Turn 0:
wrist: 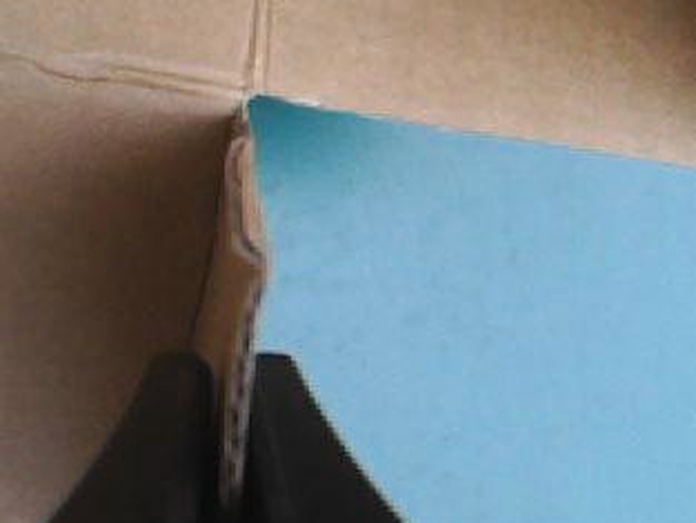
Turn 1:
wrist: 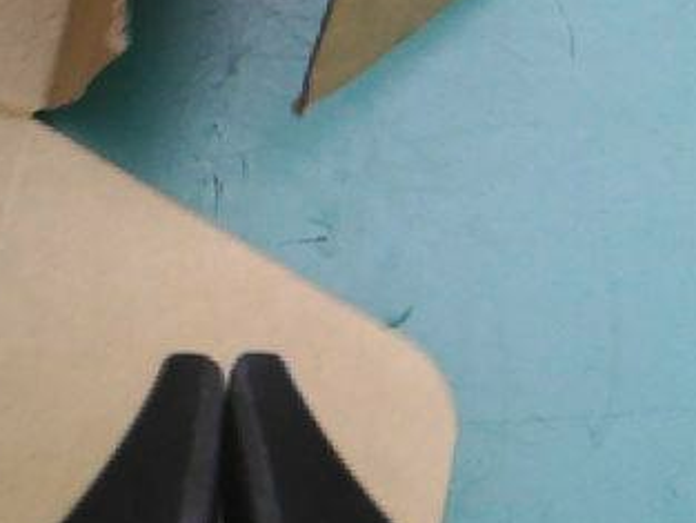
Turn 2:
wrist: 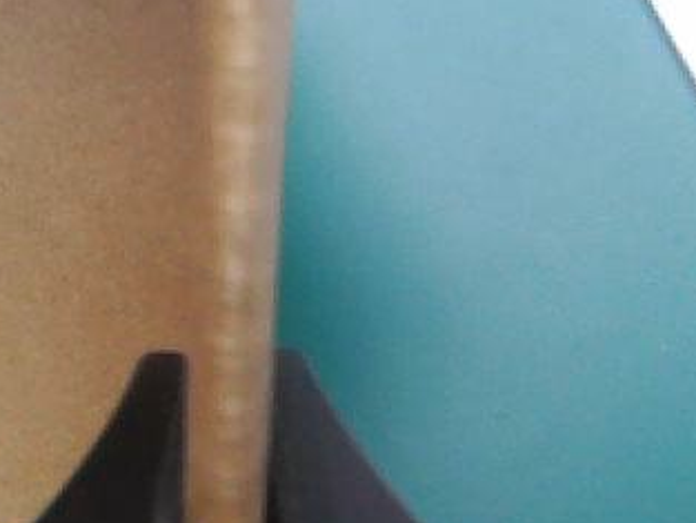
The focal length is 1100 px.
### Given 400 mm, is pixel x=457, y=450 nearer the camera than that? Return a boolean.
True

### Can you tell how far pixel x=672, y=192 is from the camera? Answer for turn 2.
Roughly 273 mm

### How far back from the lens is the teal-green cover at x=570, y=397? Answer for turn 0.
Roughly 289 mm

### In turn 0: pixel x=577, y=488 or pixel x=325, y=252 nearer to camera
Pixel x=325, y=252

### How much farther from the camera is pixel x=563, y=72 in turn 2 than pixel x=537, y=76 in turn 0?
36 mm

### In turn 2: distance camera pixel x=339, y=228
Roughly 272 mm

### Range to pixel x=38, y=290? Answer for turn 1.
Roughly 222 mm

